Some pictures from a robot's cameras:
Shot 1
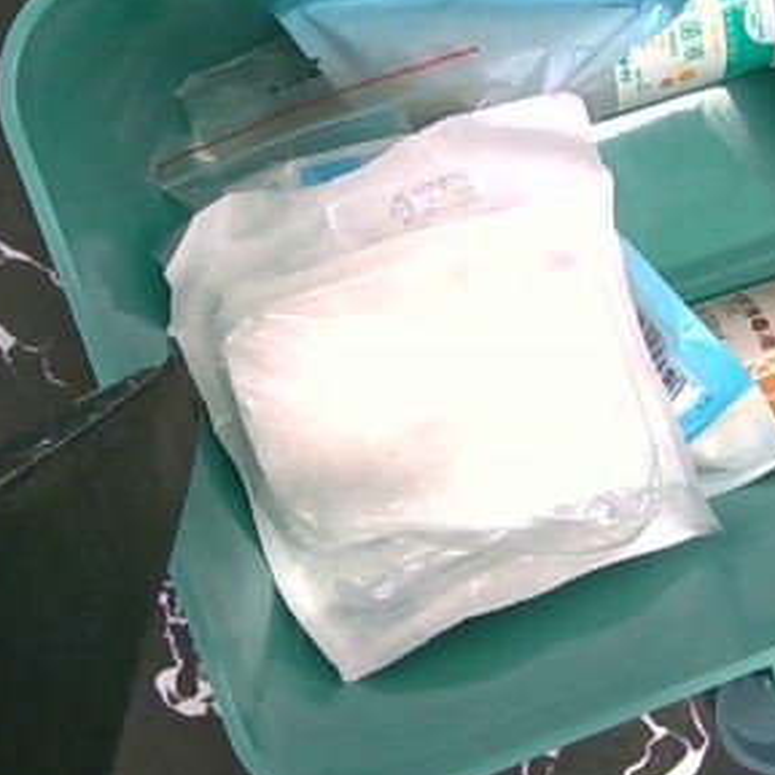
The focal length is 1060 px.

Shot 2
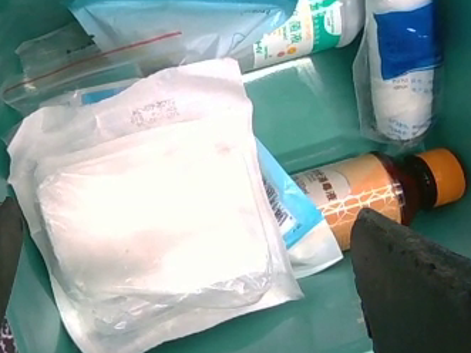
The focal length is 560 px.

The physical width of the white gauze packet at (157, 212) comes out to 10.5 centimetres.
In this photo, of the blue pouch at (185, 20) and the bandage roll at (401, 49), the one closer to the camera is the blue pouch.
